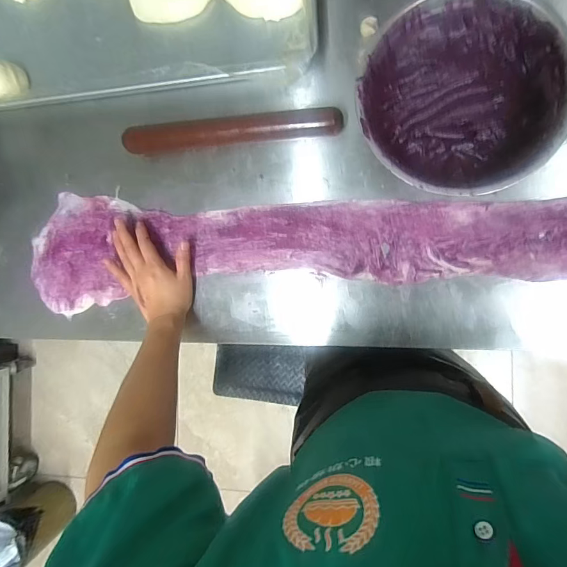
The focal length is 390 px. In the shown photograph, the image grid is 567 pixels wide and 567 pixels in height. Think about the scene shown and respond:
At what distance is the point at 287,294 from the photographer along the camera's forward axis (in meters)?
0.57

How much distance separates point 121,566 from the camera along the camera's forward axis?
0.772 feet

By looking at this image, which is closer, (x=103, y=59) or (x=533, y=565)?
(x=533, y=565)

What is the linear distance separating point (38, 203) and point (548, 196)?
0.87m

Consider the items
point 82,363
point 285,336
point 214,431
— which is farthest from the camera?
point 82,363

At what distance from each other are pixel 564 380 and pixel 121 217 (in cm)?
138.0

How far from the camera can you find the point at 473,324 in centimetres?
50.5

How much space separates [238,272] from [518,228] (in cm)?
39.4

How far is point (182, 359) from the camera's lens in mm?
1579

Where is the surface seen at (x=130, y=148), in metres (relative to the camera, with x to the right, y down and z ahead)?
(-0.234, -0.210, 0.607)

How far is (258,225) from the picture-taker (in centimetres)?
57.4

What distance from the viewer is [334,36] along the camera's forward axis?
0.55 metres

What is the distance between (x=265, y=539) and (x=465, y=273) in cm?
41.3

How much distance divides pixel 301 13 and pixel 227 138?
0.21 meters

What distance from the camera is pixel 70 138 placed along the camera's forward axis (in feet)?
2.20

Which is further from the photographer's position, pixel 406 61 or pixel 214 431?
pixel 214 431

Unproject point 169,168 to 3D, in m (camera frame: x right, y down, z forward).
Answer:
(-0.175, -0.180, 0.607)

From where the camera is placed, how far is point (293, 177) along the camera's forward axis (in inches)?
22.11

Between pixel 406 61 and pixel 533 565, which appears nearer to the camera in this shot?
pixel 533 565

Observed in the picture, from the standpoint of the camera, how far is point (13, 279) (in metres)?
0.69

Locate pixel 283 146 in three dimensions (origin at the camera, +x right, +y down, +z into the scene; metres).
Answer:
(0.001, -0.202, 0.558)

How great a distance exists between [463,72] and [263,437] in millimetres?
1353

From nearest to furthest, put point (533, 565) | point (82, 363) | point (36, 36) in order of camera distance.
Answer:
point (533, 565) → point (36, 36) → point (82, 363)
